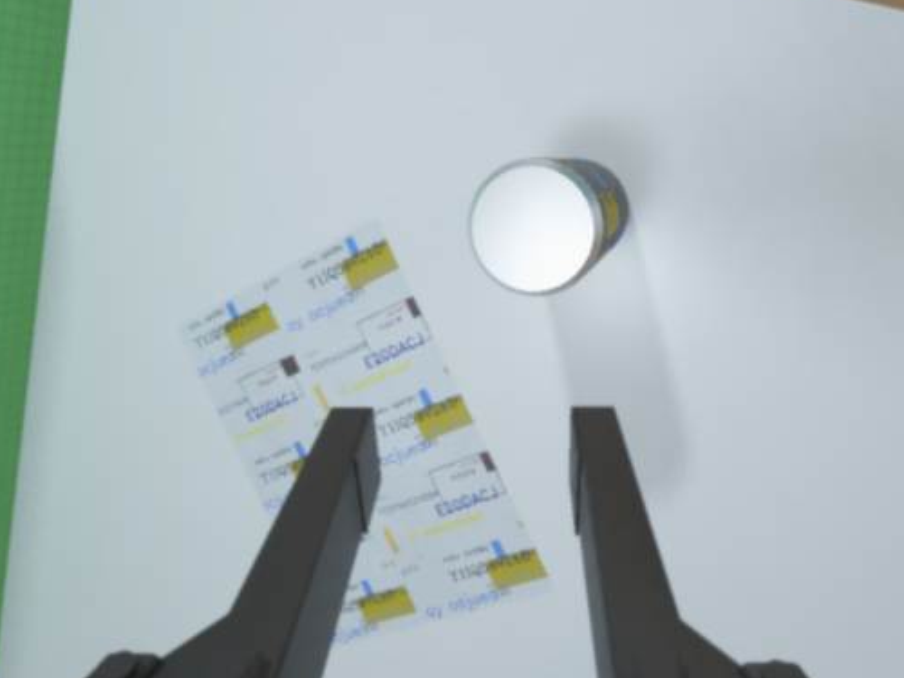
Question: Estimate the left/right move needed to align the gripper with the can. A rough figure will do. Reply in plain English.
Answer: For the can: 24 mm right.

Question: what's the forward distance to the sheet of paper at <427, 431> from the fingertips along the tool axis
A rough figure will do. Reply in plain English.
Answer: 274 mm more.

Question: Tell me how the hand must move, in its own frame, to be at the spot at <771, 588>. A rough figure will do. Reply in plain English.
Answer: Shift 180 mm right, 260 mm down and 193 mm forward.

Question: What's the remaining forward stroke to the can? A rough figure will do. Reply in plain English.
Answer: 169 mm forward.

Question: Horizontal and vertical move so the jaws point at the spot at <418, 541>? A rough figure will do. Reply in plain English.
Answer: 58 mm left and 292 mm down should do it.

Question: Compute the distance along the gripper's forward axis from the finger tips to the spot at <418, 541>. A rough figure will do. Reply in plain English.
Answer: 255 mm along the approach axis.

